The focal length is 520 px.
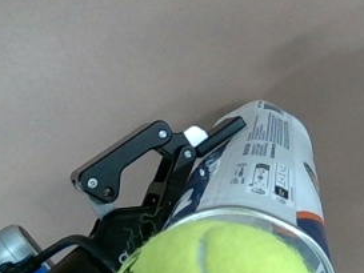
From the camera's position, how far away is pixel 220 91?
421mm

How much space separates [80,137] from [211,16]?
0.535 ft

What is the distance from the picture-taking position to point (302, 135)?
0.33 meters

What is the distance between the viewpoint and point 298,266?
0.14 m

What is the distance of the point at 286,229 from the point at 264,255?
5.7 centimetres

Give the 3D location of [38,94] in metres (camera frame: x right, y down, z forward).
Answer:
(-0.123, -0.037, 0.465)

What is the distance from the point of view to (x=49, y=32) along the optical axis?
0.44 meters

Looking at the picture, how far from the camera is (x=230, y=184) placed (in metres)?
0.22

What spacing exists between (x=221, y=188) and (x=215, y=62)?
0.21m

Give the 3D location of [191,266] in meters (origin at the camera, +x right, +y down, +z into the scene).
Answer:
(0.003, 0.033, 0.130)

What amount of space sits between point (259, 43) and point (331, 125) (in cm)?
8.9

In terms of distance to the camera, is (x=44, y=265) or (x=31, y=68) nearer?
(x=44, y=265)

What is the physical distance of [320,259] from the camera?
0.19 metres

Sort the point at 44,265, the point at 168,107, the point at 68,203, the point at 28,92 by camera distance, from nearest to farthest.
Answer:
the point at 44,265 → the point at 168,107 → the point at 28,92 → the point at 68,203

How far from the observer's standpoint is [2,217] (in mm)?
530

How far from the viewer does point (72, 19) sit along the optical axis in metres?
0.43

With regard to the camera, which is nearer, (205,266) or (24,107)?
(205,266)

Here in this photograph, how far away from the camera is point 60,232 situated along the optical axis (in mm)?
519

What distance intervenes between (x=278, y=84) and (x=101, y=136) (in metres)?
0.16

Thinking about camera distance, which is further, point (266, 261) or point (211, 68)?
point (211, 68)

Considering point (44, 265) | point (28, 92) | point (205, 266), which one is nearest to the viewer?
point (205, 266)

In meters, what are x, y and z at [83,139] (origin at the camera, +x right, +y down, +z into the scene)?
(-0.086, 0.002, 0.472)

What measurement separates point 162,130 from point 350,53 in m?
0.17
